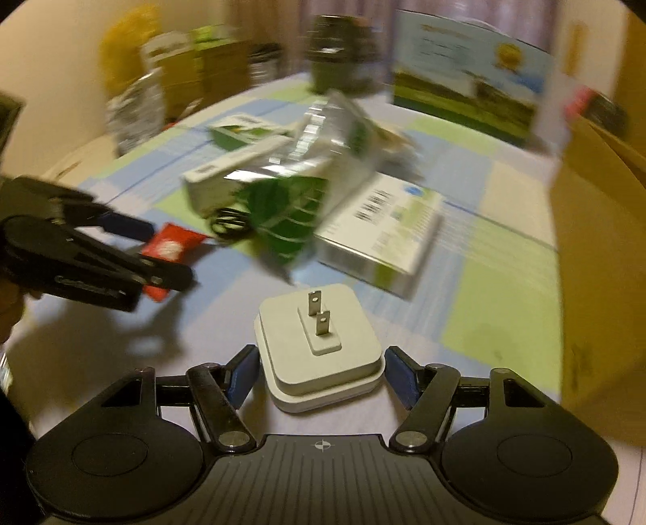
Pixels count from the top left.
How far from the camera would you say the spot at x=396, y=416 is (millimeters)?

149 mm

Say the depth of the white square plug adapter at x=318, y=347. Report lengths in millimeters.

125 mm

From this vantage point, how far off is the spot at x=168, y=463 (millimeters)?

45 mm

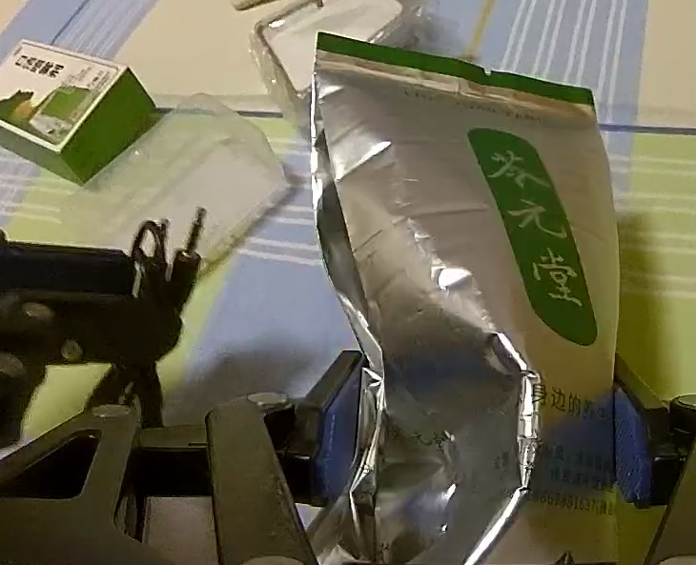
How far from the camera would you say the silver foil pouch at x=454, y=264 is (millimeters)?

119 mm

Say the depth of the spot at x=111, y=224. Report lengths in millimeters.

315 mm

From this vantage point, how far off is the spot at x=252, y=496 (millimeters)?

76 mm

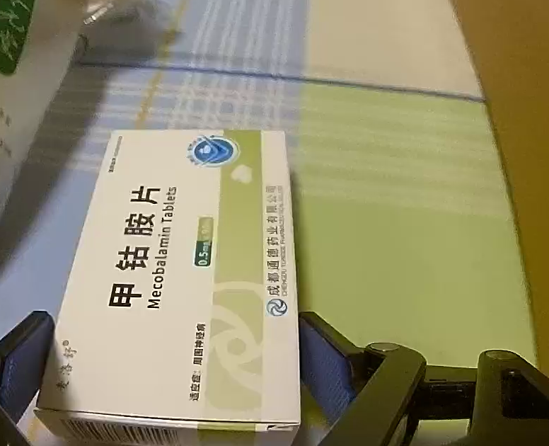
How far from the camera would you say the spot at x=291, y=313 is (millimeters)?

134 mm

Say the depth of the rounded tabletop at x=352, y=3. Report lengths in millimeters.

310 mm

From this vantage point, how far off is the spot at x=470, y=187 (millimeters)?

232 mm

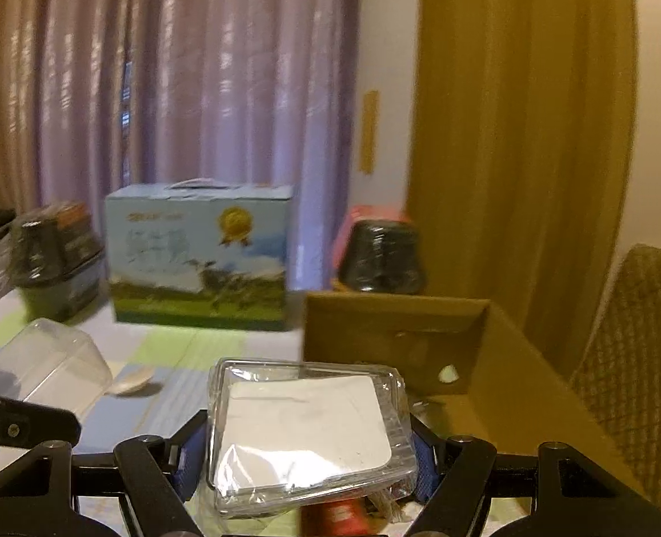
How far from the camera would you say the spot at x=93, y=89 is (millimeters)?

1321 mm

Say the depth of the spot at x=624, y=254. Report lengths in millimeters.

769 mm

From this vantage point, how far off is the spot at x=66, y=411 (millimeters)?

146 mm

